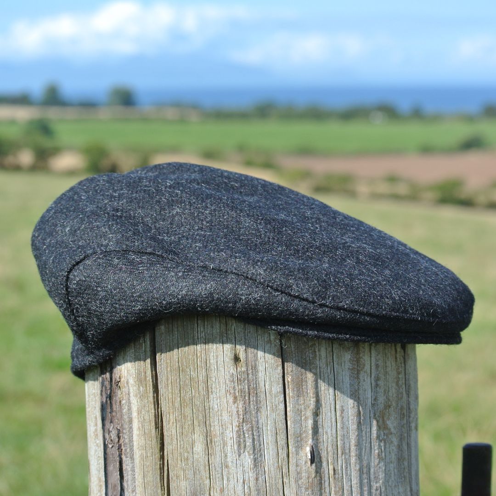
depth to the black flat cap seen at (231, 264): 57.6 cm
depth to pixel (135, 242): 59.2 cm
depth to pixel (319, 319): 57.8 cm
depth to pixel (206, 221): 61.6 cm
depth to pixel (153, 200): 62.9 cm
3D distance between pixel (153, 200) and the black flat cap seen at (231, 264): 8.4 cm
